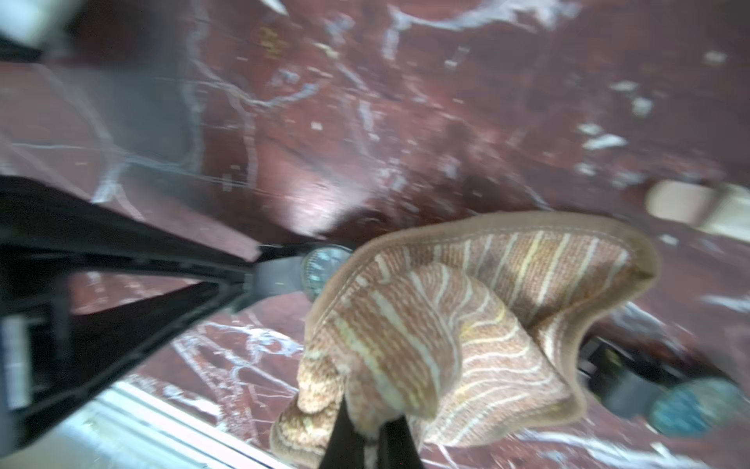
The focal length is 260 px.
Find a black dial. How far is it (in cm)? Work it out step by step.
Location: (321, 262)
Edges: (303, 287), (336, 245)
Span in pixels = √((336 − 303)² + (287 − 245)²) = 53 px
Real span ≈ 2.8 cm
Distance = focal length × real span / span in pixels = 260 × 2.8 / 53 = 13.7 cm
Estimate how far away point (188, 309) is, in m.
0.110
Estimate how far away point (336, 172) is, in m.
0.127
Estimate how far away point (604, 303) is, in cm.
10.8
